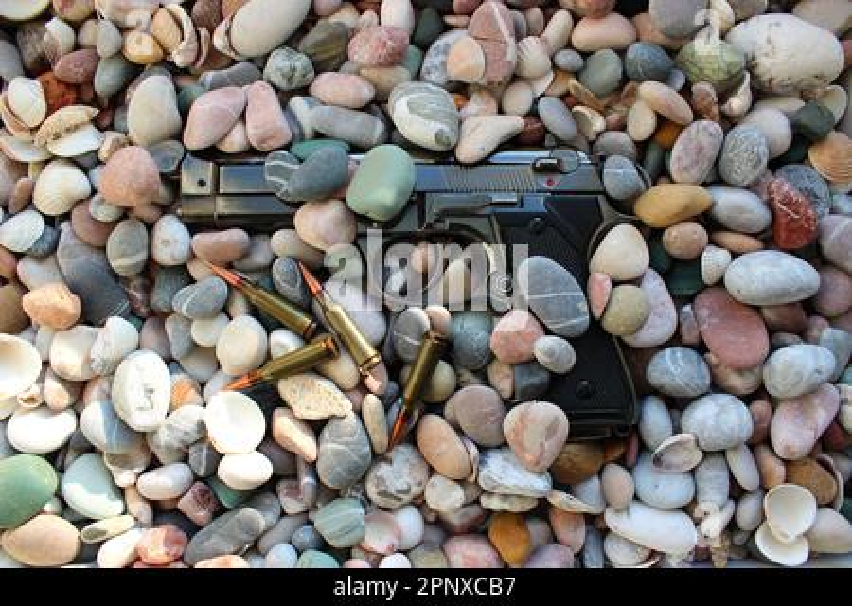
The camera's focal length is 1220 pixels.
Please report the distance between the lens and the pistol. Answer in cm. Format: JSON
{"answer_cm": 56.0}
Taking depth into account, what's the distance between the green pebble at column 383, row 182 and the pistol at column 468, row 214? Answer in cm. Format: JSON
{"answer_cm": 4.3}
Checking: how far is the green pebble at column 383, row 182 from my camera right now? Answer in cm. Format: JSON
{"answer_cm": 54.6}
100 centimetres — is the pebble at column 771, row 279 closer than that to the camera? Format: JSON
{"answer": true}
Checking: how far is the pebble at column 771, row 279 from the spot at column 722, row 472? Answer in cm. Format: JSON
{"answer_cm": 9.1}
